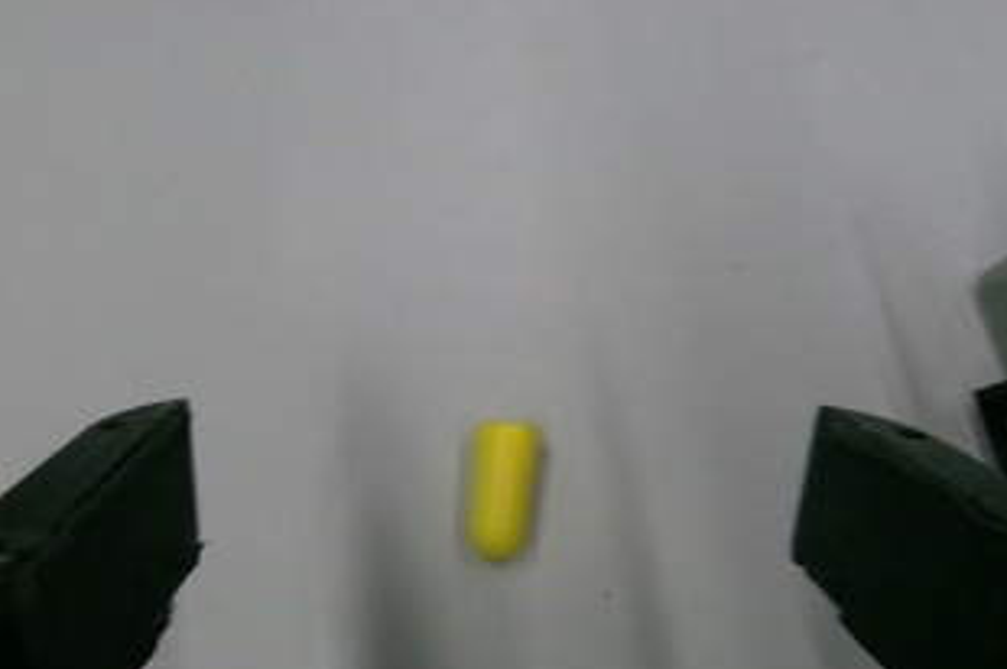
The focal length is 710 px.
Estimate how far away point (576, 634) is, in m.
0.130
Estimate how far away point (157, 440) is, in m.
0.081
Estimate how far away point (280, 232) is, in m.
0.158
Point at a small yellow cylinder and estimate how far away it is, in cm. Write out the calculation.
Pixel: (505, 436)
Edges: (497, 560), (509, 424)
Apparent size = sqrt((509 - 497)^2 + (560 - 424)^2) = 137 px
Real size: about 2.5 cm
Depth = focal length * real size / apparent size = 710 * 2.5 / 137 = 13.0 cm
